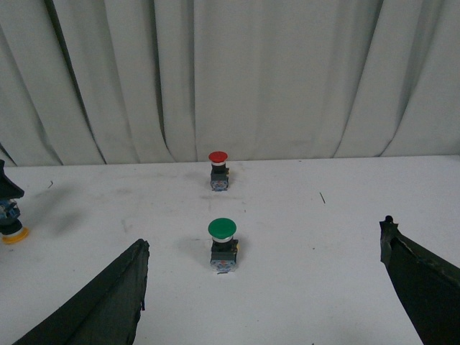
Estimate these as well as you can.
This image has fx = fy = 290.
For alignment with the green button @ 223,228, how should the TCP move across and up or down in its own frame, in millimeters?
left 18 and down 185

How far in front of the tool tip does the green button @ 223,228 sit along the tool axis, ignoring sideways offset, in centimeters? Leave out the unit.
22.4

